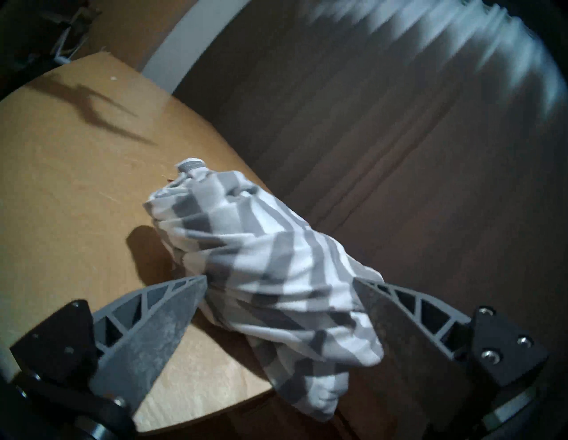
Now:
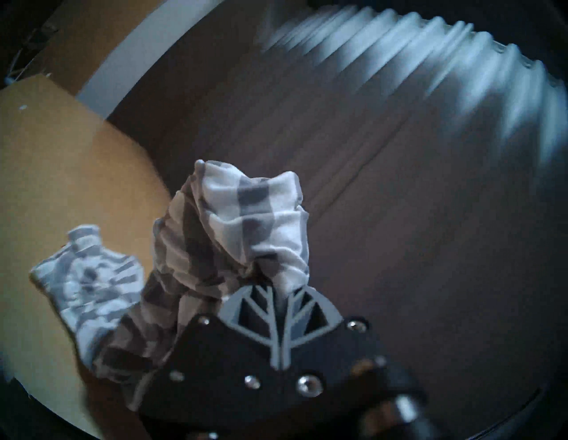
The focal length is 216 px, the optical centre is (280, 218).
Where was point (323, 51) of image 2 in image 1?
[374, 20]
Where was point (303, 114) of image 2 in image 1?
[358, 84]
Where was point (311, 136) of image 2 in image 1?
[367, 105]
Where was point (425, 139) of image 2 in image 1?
[479, 111]
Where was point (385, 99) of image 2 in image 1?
[440, 70]
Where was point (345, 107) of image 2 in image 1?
[401, 77]
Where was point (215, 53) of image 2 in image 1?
[261, 26]
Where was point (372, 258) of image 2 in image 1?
[429, 223]
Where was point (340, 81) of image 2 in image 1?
[394, 51]
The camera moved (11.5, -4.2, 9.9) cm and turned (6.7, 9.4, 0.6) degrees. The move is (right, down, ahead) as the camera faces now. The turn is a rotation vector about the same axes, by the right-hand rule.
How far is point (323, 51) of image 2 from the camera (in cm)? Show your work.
Same point in image 1: (374, 20)
Lens distortion: too large to triangulate
Depth by eye: about 150.6 cm
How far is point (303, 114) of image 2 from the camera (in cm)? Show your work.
Same point in image 1: (358, 84)
Lens distortion: too large to triangulate
Depth by eye: about 128.4 cm
